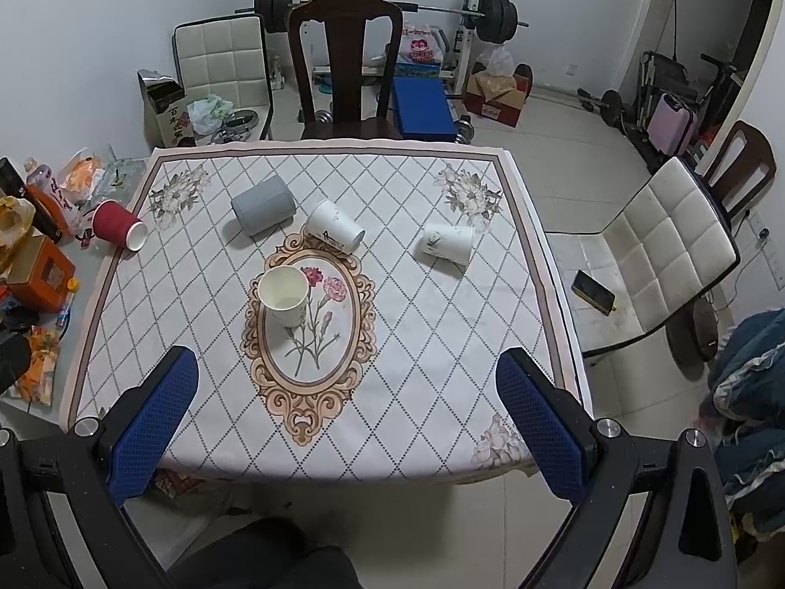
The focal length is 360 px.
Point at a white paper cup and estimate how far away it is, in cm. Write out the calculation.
Pixel: (327, 222)
Edge pixels: (311, 212), (361, 240)
Size in pixels = √((361 − 311)² + (240 − 212)²) = 57 px
True size ≈ 9.8 cm
Depth = focal length × true size / size in pixels = 360 × 9.8 / 57 = 61.9 cm
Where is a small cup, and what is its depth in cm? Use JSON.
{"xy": [116, 225], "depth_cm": 61.1}
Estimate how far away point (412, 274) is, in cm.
62.4
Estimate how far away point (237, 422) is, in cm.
47.2
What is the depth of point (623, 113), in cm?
218.1
